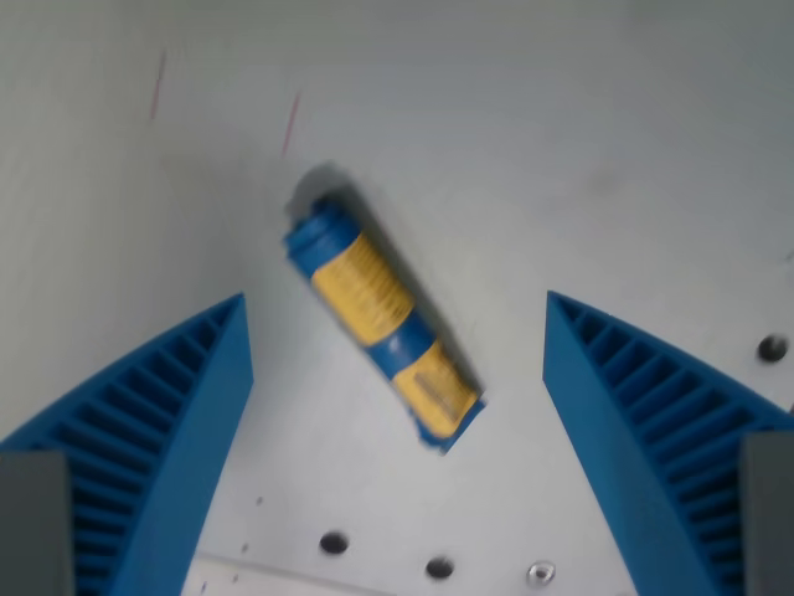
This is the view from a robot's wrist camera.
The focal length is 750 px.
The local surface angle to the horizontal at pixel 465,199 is 0 deg.
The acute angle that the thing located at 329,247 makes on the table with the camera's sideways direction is 57 deg.
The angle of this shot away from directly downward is 23 deg.
